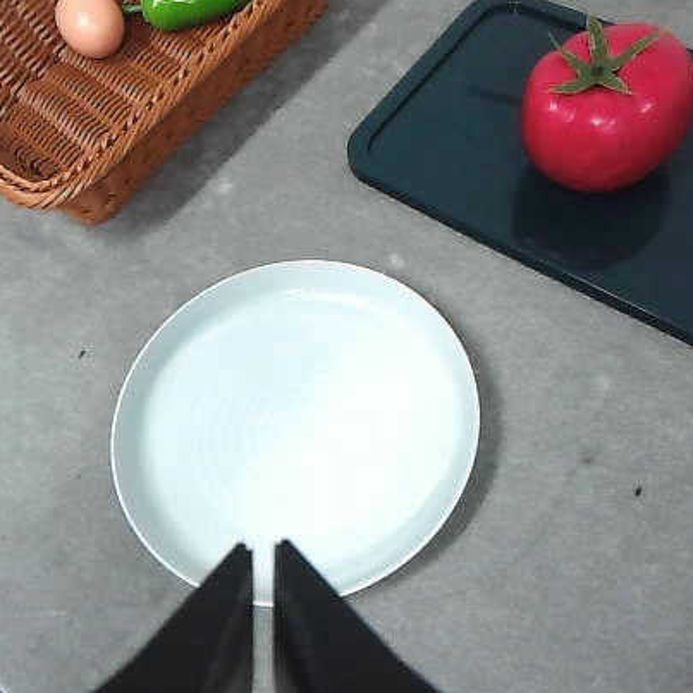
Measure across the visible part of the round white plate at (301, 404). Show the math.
True span ≈ 18.3 cm
Opposite edges: (113, 457), (477, 404)
Span in the image = √((477 − 113)² + (457 − 404)²) = 368 px
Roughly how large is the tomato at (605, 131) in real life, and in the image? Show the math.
True span ≈ 7.8 cm
Opposite edges: (598, 190), (618, 26)
Span in the image = √((618 − 598)² + (190 − 26)²) = 165 px
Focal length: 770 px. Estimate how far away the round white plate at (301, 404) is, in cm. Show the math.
Distance from the camera = focal length × true span ÷ span in the image = 770 × 18.3 ÷ 368 = 38.3 cm
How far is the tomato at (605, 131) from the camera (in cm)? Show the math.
Distance from the camera = focal length × true span ÷ span in the image = 770 × 7.8 ÷ 165 = 36.4 cm
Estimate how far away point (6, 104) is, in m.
0.56
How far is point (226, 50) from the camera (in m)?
0.45
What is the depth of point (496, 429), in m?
0.37
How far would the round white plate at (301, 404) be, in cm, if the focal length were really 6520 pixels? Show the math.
Distance from the camera = focal length × true span ÷ span in the image = 6520 × 18.3 ÷ 368 = 324.2 cm
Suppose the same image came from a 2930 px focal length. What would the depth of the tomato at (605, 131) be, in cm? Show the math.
Distance from the camera = focal length × true span ÷ span in the image = 2930 × 7.8 ÷ 165 = 138.5 cm
